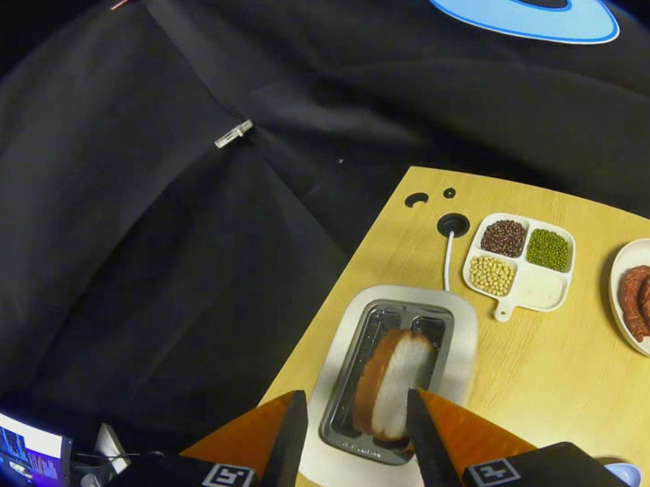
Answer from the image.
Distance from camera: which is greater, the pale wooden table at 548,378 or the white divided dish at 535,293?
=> The white divided dish
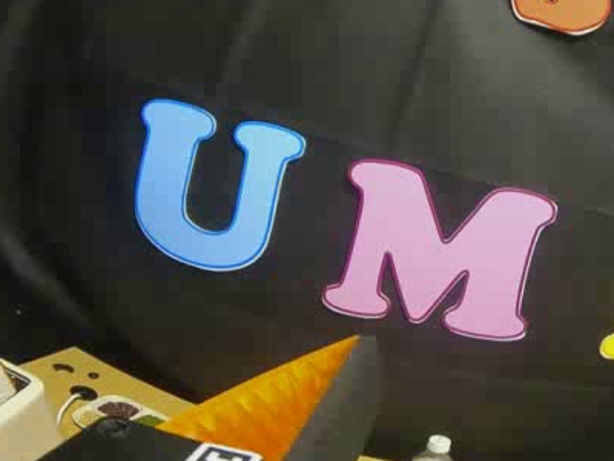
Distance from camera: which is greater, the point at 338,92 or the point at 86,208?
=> The point at 86,208
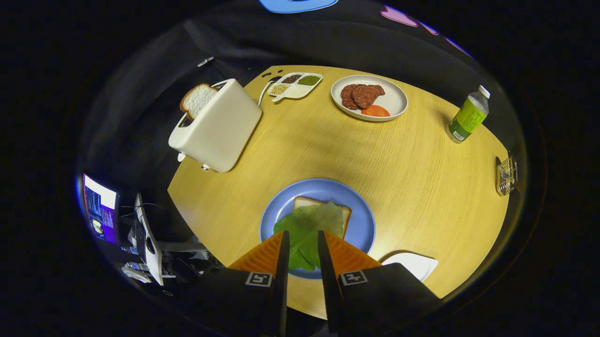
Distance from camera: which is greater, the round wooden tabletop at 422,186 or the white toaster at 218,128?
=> The white toaster
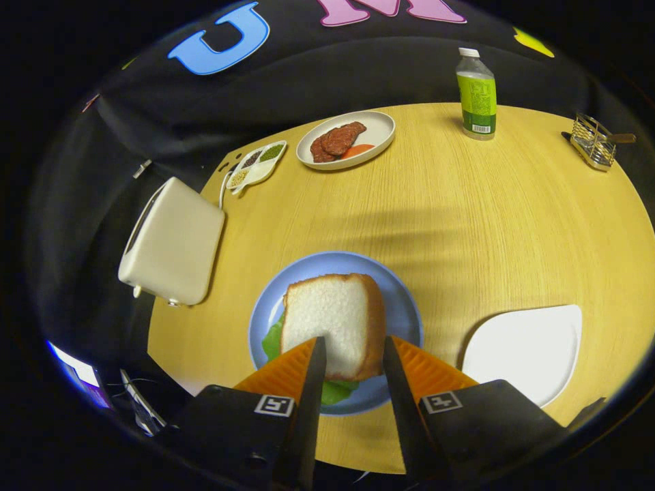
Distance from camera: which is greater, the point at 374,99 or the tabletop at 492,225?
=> The point at 374,99
